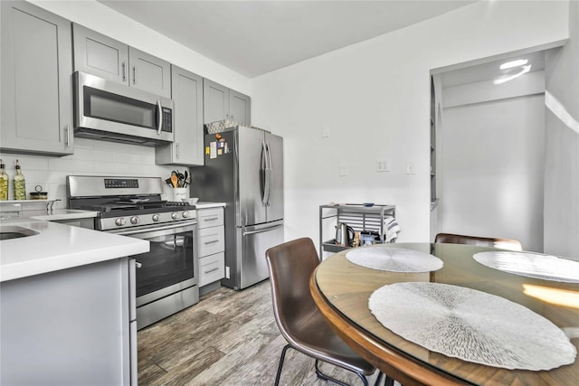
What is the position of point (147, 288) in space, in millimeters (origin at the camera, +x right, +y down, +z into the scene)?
(-1129, 760, 2041)

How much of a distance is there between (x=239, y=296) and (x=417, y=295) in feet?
7.34

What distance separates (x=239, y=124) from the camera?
3.07 m

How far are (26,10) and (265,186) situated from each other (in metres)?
2.30

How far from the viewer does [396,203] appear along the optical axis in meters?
2.62

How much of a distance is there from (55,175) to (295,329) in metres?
2.31

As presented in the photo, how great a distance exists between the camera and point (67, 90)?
1979mm

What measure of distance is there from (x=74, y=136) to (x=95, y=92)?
0.44 m

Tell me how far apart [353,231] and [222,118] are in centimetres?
212

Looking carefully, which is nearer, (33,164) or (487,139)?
(33,164)

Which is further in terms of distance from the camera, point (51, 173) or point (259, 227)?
point (259, 227)

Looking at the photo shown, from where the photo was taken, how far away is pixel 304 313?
130 cm

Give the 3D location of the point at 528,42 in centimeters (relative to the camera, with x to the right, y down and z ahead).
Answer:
(192, -121, 207)

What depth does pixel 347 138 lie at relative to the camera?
294 centimetres

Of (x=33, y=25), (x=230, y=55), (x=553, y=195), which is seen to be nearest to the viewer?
(x=33, y=25)

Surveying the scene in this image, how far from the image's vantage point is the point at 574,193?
192 cm

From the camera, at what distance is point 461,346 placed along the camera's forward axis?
506mm

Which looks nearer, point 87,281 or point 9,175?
point 87,281

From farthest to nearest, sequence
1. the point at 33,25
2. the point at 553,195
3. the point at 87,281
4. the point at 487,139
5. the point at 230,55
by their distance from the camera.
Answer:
the point at 487,139
the point at 230,55
the point at 553,195
the point at 33,25
the point at 87,281

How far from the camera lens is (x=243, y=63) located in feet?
10.9

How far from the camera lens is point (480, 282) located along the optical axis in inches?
34.4

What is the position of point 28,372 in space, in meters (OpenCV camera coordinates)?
(-0.72, 0.50, 0.71)

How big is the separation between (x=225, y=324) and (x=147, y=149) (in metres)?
1.96
